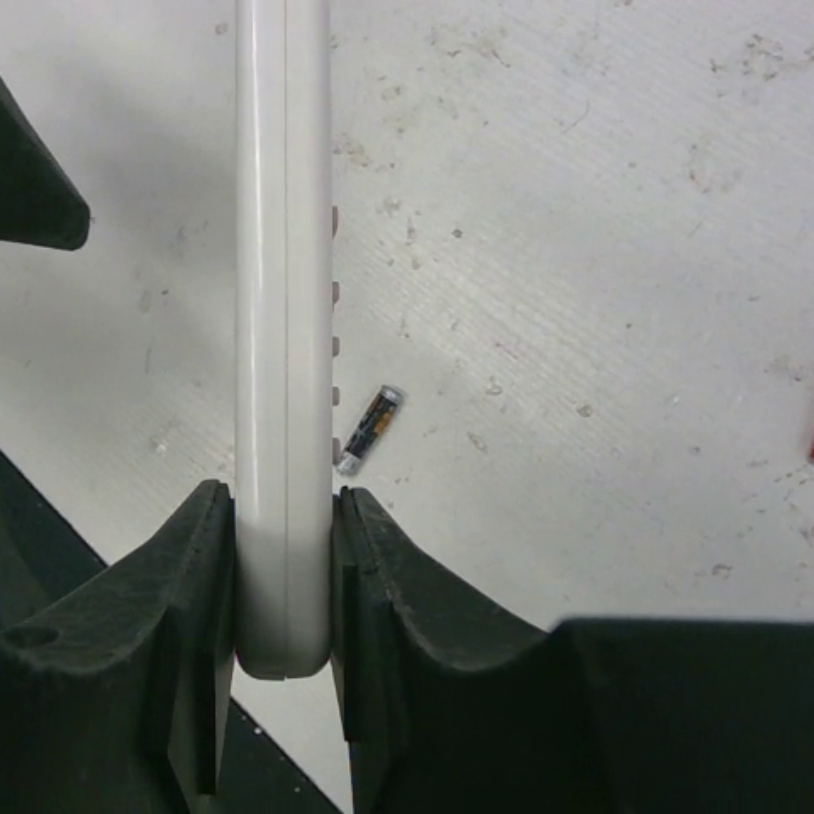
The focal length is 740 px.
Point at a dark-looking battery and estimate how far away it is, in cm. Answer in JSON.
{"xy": [385, 406], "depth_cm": 31.8}
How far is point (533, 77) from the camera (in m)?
0.324
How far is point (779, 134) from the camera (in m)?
0.292
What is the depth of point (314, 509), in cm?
12.0
